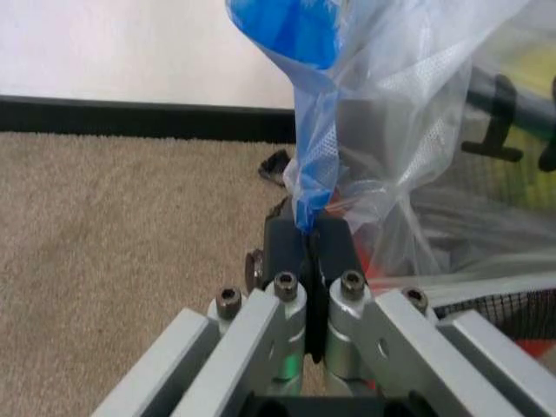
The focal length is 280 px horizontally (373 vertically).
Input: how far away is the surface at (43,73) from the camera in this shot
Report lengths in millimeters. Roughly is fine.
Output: 415
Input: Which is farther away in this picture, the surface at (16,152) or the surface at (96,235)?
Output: surface at (16,152)
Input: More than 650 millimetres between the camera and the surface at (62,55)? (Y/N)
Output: N
